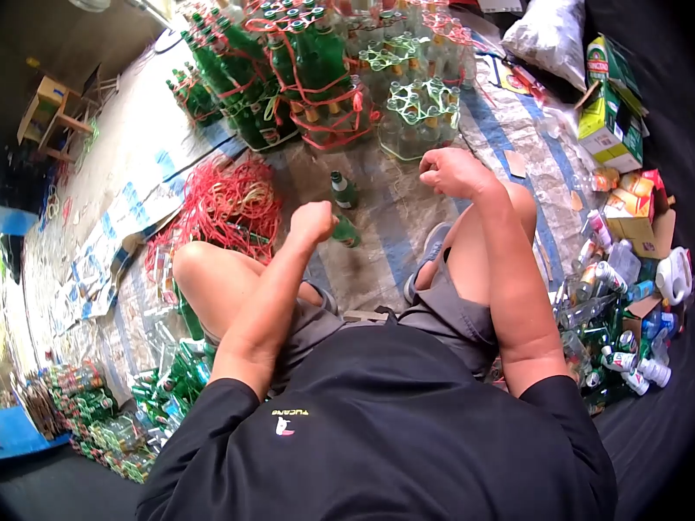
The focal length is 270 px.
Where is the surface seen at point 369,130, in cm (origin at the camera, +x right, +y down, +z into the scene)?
(8.2, -44.3, 83.7)

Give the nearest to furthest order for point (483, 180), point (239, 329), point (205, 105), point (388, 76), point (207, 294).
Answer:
point (483, 180), point (239, 329), point (207, 294), point (388, 76), point (205, 105)

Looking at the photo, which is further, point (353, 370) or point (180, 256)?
point (180, 256)

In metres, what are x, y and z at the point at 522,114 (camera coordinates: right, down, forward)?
(0.716, -0.568, 0.777)

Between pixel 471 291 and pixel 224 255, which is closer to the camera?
pixel 471 291

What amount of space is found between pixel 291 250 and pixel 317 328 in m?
0.16

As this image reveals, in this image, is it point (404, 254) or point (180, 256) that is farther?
point (404, 254)

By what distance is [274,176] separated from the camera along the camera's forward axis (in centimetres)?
92.2

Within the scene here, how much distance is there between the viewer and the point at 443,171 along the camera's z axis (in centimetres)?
36.6

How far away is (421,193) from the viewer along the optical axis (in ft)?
2.80

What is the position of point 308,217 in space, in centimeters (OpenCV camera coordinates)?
(-7.5, -8.4, 51.4)

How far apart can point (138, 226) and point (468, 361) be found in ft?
4.68

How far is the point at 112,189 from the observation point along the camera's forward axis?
1097 mm

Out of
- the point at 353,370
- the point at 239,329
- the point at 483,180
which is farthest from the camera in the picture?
the point at 239,329

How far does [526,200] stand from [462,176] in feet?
0.40

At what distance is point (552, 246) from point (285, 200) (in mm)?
1010

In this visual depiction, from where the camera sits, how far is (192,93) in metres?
0.80

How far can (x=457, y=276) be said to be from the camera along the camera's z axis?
425mm

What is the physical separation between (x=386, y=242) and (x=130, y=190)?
1329mm

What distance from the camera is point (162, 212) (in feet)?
3.25

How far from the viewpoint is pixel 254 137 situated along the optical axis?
852 mm

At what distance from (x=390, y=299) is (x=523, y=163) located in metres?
0.72

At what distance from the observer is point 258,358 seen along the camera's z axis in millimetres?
362
